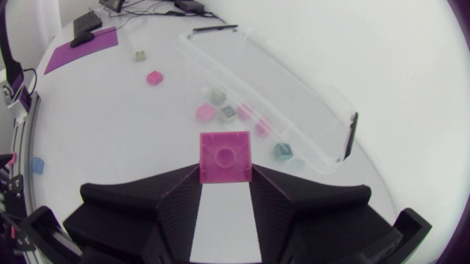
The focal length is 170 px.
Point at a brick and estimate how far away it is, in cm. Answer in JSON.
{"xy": [225, 155], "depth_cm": 9.6}
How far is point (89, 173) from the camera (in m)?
0.219
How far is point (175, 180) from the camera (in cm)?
6.2
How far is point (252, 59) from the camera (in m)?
0.347
